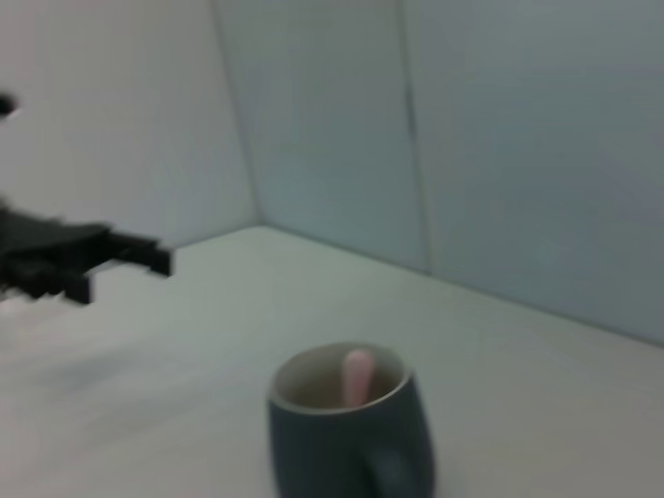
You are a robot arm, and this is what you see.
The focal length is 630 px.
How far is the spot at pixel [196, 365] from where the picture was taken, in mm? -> Roughly 568 millimeters from the viewpoint.
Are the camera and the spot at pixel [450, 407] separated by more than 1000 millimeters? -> No.
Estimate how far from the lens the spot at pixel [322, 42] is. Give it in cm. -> Estimated at 73.0 centimeters.
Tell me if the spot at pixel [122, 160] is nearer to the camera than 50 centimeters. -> No.
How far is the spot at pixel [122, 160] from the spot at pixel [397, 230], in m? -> They're about 0.428 meters apart.
